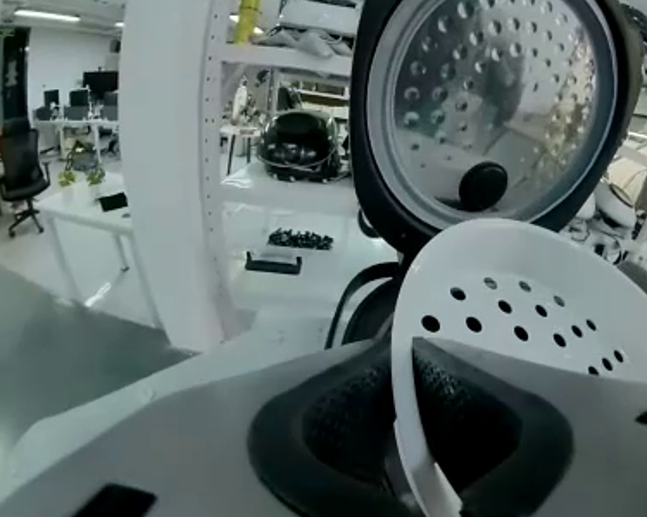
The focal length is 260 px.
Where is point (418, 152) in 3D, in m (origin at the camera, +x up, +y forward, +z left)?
(0.078, 0.171, -0.067)

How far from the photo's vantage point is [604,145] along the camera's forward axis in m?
0.14

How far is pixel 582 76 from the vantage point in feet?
0.36

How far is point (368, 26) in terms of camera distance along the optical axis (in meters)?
0.11

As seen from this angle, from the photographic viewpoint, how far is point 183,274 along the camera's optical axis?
0.97 metres

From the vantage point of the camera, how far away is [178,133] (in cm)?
70.8

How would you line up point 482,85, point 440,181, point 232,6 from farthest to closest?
point 232,6 → point 440,181 → point 482,85

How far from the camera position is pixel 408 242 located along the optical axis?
207 millimetres

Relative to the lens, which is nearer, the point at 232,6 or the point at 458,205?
the point at 458,205

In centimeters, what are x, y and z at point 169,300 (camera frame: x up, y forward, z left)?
(-17.5, 102.8, 60.7)

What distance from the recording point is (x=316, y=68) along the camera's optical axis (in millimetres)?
608

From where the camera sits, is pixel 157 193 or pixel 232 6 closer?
pixel 232 6

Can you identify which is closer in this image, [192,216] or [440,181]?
[440,181]

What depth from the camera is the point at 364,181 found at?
0.574 ft

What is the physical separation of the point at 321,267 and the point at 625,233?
4.731ft

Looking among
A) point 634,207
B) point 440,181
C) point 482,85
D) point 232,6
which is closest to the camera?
point 482,85

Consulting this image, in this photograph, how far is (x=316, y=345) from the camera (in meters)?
0.40

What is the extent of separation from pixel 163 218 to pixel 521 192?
37.85 inches

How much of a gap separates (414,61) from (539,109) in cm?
11.8

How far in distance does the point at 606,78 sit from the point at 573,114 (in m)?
0.05

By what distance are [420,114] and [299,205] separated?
729 millimetres

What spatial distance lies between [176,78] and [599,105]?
35.50 inches

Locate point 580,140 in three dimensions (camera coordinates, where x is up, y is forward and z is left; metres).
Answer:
(0.105, 0.148, -0.234)
